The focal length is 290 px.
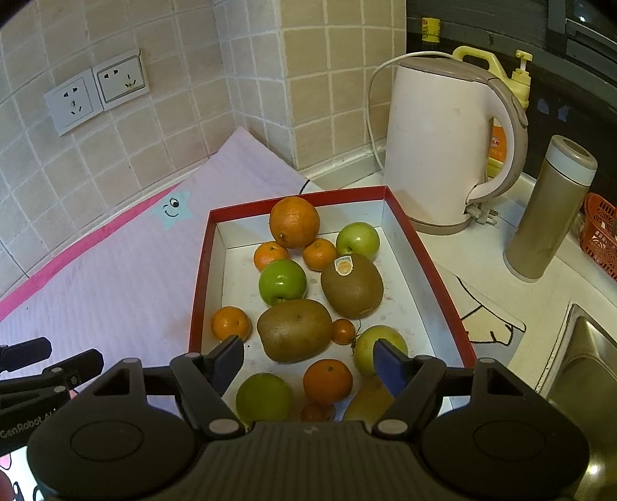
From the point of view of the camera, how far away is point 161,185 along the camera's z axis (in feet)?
1.546

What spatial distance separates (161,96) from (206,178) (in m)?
0.174

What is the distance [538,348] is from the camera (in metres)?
0.260

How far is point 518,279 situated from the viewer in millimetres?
330

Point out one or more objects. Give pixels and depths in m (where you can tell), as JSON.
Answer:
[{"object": "kiwi", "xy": [295, 330], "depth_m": 0.236}, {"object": "sink", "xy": [579, 366]}]

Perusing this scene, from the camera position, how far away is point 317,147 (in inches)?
16.57

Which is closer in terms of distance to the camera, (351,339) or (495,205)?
(351,339)

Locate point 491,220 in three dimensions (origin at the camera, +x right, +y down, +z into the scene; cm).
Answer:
(29.6, -8.8, 39.7)

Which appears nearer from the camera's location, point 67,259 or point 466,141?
point 466,141

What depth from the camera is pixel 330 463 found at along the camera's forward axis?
0.046 m

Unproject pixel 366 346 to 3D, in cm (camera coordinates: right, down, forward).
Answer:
(4.7, 6.1, 23.5)

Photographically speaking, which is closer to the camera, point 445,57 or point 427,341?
point 427,341

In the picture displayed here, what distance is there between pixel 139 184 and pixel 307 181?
1.025 ft

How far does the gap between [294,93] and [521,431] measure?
412mm

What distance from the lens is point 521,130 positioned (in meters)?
0.227

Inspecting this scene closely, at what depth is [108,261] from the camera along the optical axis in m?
0.377

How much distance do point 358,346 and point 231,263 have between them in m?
0.195

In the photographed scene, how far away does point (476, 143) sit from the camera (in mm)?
288
